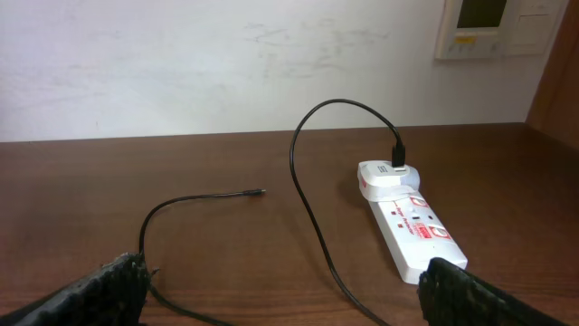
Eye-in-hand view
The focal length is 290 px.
If a box is put right beside the socket at <416, 230> on its right-hand side in the picture, is it horizontally closer to the charger at <291, 158> than the socket at <416, 230> is?
no

If you crop this photo a little at a time from the bottom edge, which of the socket at <416, 230> or the charger at <291, 158> gets cut off first?
the socket

If the socket at <416, 230> were nudged slightly leftward in the image, would it get farther sideways from the charger at <291, 158>?
no

